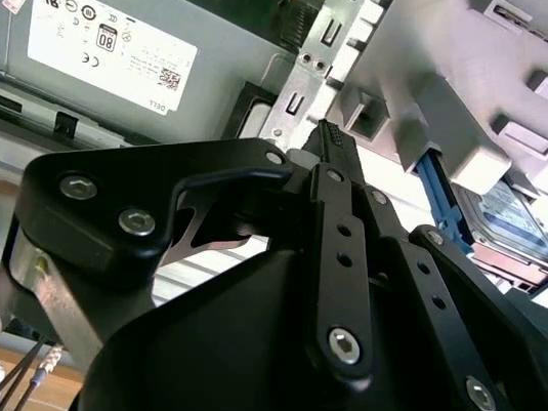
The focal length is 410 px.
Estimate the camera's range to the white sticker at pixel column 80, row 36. 19.6 cm
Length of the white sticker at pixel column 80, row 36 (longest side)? 7.8 cm
